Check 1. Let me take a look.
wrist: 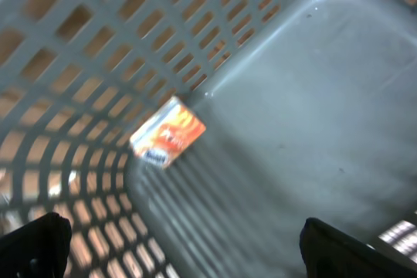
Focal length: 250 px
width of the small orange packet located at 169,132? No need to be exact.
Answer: 0.08 m.
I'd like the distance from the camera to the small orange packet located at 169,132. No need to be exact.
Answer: 0.28 m.
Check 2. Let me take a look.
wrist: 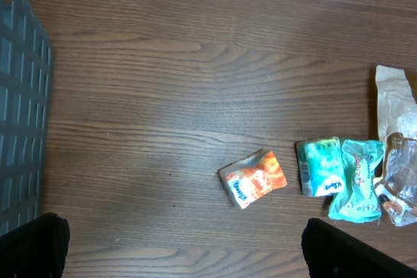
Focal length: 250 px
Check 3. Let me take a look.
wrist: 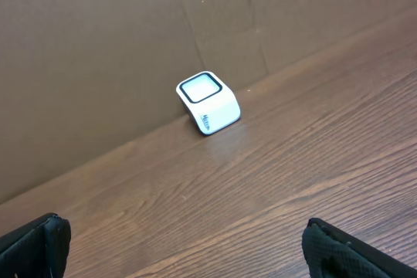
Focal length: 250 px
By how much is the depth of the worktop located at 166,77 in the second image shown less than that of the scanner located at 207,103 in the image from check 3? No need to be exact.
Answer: 0.14 m.
